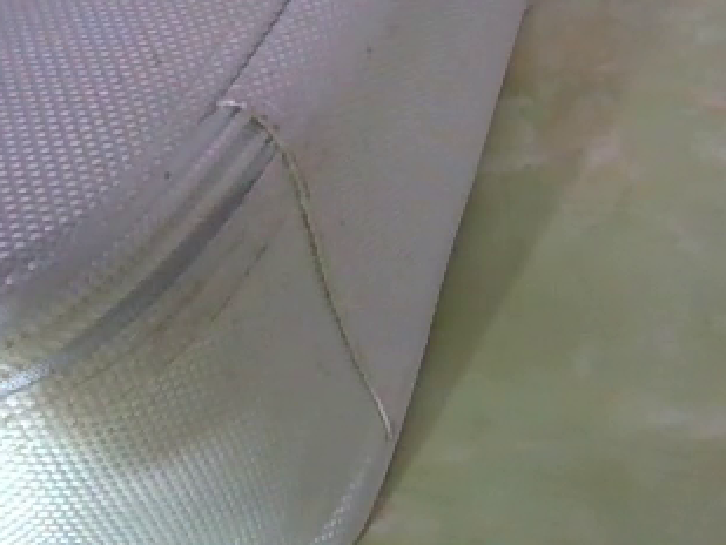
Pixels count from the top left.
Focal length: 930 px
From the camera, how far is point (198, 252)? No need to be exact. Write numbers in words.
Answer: one hundred twenty millimetres
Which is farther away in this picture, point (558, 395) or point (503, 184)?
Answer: point (503, 184)
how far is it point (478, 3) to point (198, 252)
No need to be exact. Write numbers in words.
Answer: one hundred thirty-four millimetres
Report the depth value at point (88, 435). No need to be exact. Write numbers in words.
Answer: one hundred nineteen millimetres
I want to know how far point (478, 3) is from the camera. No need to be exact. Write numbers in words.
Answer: two hundred twenty-seven millimetres
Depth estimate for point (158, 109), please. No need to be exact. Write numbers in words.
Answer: one hundred twenty-three millimetres
